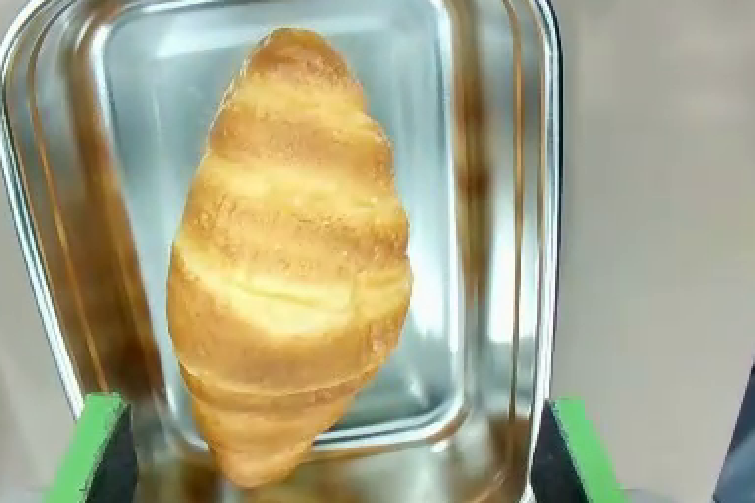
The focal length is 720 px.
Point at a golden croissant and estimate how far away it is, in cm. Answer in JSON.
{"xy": [286, 246], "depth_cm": 17.6}
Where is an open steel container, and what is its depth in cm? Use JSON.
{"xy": [502, 18], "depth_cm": 16.6}
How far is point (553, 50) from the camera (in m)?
0.153
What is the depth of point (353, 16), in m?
0.199
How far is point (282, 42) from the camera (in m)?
0.178
